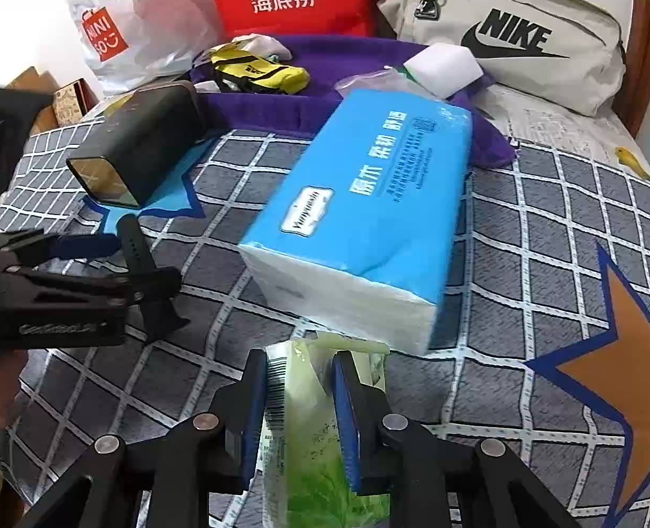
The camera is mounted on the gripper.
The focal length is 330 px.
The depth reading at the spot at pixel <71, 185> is 29.0 cm.
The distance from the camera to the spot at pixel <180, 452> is 5.8 cm.
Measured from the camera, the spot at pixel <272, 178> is 24.3 cm away.
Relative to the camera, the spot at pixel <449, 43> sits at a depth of 31.5 cm.
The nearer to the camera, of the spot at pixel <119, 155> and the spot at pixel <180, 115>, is the spot at pixel <119, 155>.
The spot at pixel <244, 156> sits 26.4 cm from the camera.
